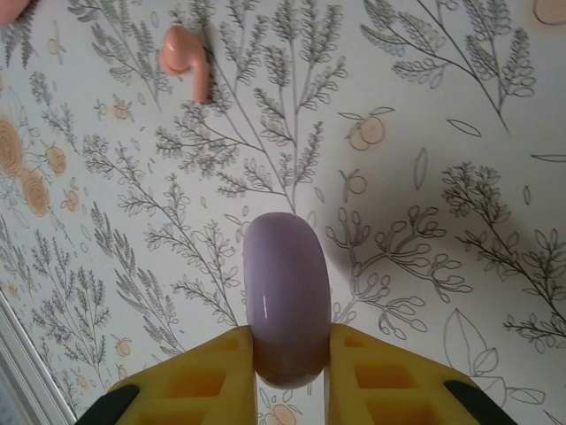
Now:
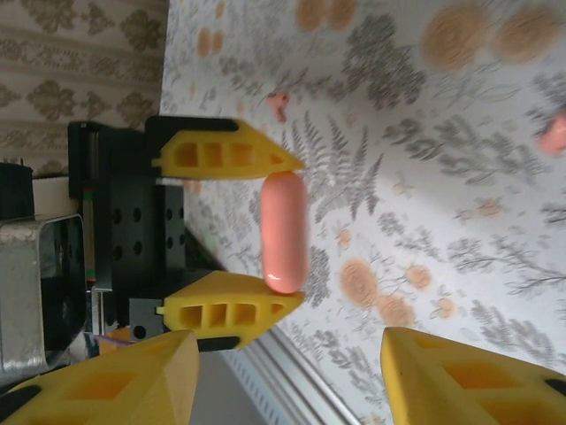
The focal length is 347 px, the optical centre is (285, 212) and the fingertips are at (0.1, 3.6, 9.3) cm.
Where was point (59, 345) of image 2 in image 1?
out of view
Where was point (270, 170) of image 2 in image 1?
out of view
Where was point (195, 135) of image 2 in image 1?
out of view
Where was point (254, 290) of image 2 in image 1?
out of view
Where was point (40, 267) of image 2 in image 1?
out of view
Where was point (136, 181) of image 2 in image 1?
out of view
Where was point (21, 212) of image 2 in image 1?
out of view
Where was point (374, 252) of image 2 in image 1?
[23, 116]
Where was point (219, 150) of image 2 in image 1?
out of view
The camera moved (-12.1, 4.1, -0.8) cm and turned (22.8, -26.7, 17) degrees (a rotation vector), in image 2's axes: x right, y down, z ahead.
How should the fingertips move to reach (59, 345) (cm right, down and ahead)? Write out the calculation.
Match in image 1: out of view, so can't triangulate
Depth ≈ 10.4 cm
Right of the camera ≈ -6.9 cm
Down from the camera ≈ 4.1 cm
Offset = (right, down, depth) - fingertips = (-6.9, 4.1, 10.4) - (0.1, 3.6, 9.3) = (-7.0, 0.5, 1.1) cm
Between the fingers? no
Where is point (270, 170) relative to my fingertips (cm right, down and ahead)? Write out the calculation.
Match in image 1: out of view, so can't triangulate
Depth ≈ 15.7 cm
Right of the camera = (x - centre x) · depth / focal length = (270 - 285) · 15.7 / 347 = -0.7 cm
Down from the camera = (y - centre y) · depth / focal length = (170 - 212) · 15.7 / 347 = -1.9 cm
Offset = (right, down, depth) - fingertips = (-0.7, -1.9, 15.7) - (0.1, 3.6, 9.3) = (-0.8, -5.5, 6.4) cm
Between the fingers? no
